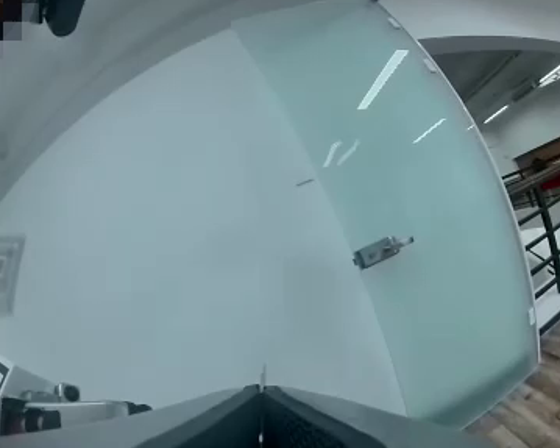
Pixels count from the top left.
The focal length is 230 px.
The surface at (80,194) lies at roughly 111.8 cm from the camera.
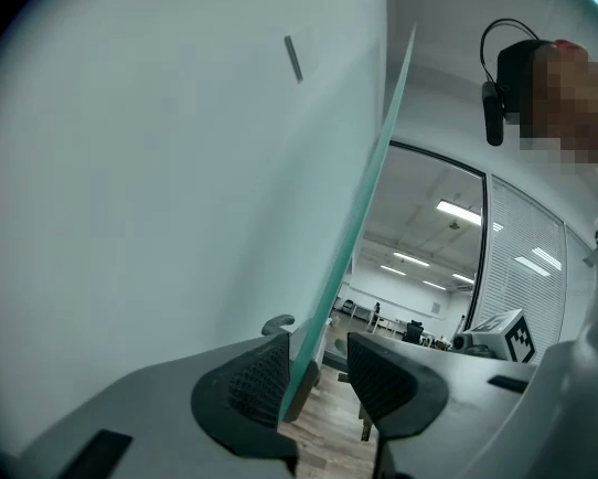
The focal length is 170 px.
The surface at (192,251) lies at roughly 18.2 cm from the camera.
